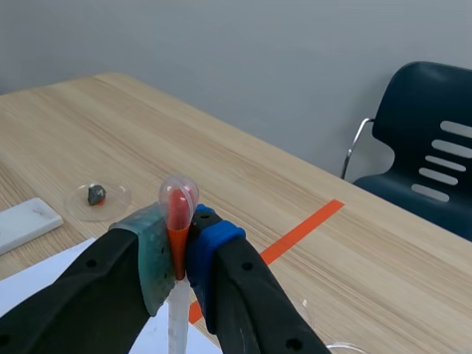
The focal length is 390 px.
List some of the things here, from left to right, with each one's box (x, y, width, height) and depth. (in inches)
clear petri dish: [66, 180, 65, 41]; 22.2 in
dark small rock: [88, 184, 19, 22]; 21.4 in

